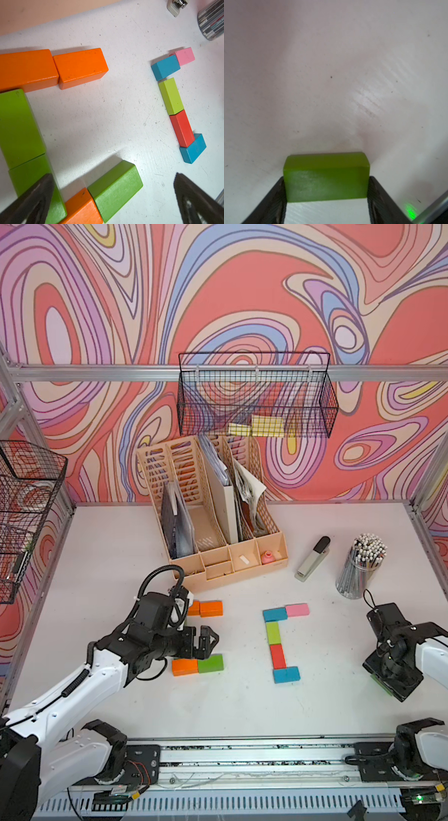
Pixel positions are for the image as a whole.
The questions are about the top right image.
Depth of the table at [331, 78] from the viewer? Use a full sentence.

The distance from the camera to the table at [331, 78] is 8.3 centimeters.

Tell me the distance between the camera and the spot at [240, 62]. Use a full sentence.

In this image, the depth of the spot at [240, 62] is roughly 7.5 centimeters.

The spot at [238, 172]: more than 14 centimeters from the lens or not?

no

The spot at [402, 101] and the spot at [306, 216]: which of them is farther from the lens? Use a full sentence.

Between the spot at [306, 216] and the spot at [402, 101], the one that lies farther from the camera is the spot at [306, 216].

